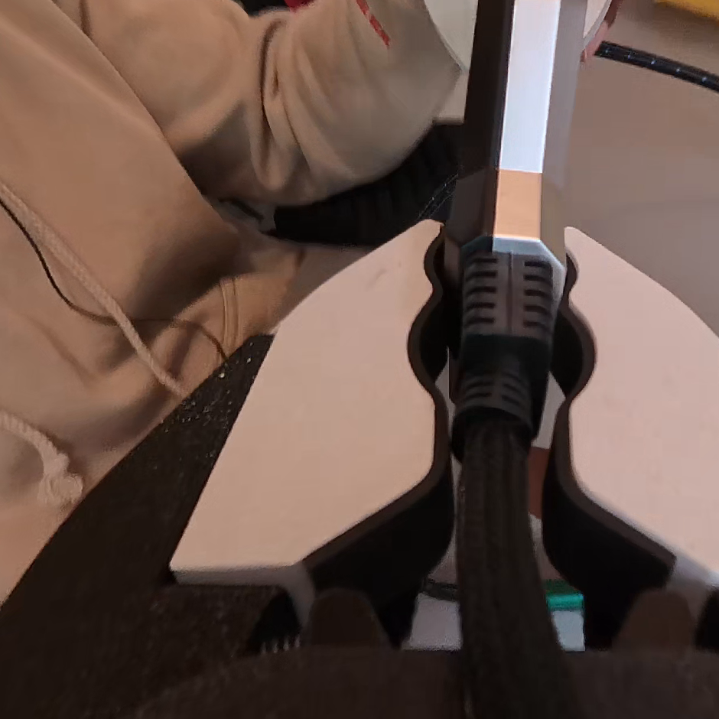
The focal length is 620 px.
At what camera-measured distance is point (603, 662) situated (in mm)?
53

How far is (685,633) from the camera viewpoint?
0.056 meters

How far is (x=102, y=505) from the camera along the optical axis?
80mm

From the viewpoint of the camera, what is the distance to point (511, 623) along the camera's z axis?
0.055 m

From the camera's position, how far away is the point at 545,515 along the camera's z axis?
84 millimetres

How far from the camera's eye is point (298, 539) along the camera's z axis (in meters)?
0.072

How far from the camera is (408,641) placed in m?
0.269

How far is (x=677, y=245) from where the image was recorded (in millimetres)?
296
